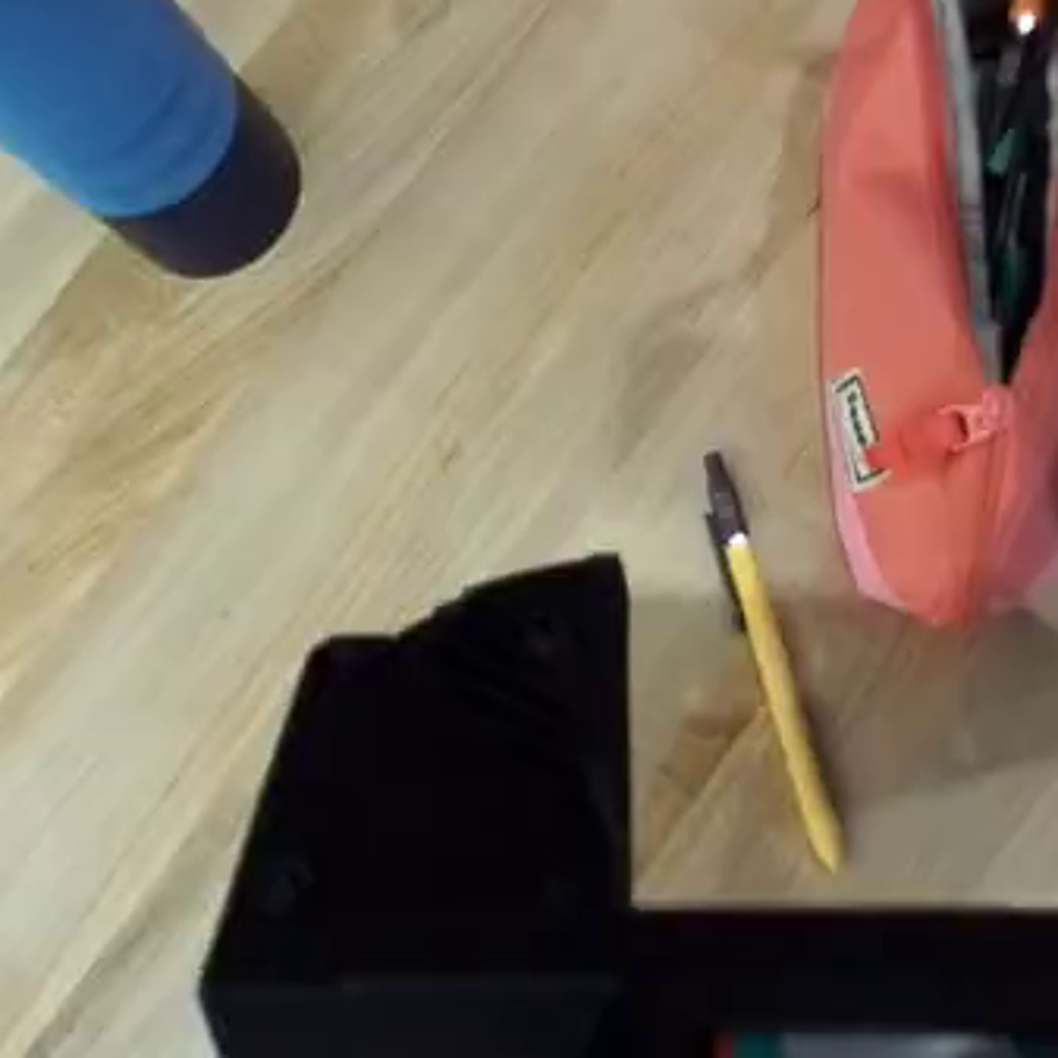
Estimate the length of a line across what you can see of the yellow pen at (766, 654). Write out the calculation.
Real size ≈ 14.7 cm
Edge pixels: (706, 457), (833, 871)
Size in the image = √((833 - 706)² + (871 - 457)²) = 433 px
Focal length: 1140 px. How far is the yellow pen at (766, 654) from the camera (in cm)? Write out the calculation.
Depth = focal length · real size / size in the image = 1140 · 14.7 / 433 = 38.7 cm
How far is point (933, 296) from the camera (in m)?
0.33
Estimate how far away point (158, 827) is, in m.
0.41
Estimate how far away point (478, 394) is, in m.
0.43
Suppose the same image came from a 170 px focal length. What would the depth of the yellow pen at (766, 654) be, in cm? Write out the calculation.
Depth = focal length · real size / size in the image = 170 · 14.7 / 433 = 5.8 cm
